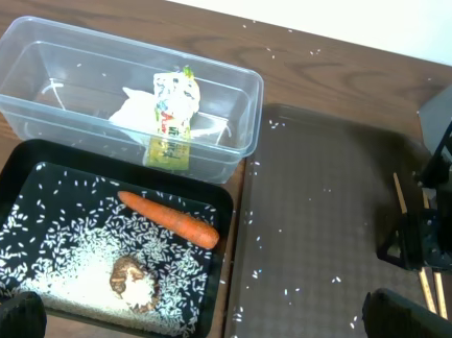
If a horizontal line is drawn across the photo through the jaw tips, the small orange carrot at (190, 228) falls above it.
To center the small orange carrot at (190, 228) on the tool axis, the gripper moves 2 centimetres to the left and 15 centimetres down.
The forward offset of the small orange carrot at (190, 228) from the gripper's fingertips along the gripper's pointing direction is 27 centimetres.
